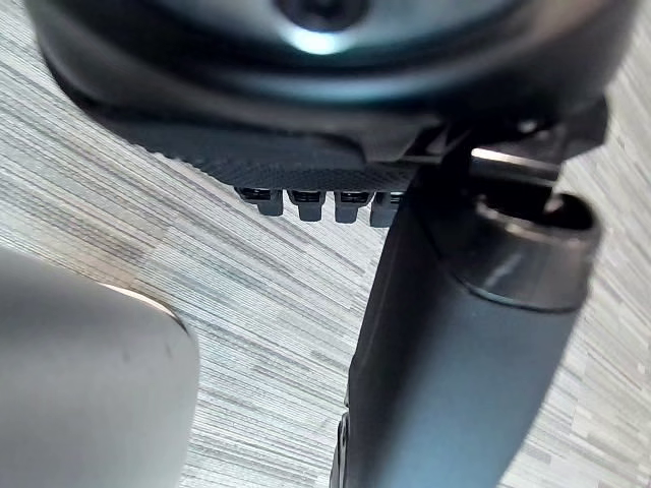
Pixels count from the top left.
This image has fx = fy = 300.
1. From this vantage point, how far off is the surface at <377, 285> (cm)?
6.8
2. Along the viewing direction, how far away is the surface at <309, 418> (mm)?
605
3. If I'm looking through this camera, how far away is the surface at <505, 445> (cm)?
5.5
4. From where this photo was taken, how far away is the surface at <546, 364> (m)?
0.048
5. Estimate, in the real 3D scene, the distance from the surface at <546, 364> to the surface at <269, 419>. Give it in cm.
61.7
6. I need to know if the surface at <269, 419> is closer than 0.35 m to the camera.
no
